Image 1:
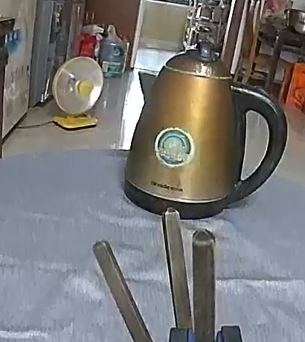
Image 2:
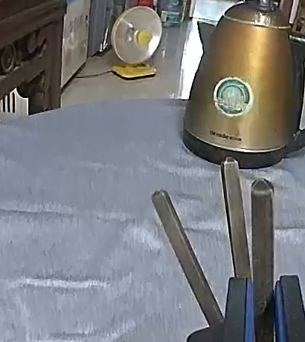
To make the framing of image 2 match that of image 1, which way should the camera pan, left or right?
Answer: right
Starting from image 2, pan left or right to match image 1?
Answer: right
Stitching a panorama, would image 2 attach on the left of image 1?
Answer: yes
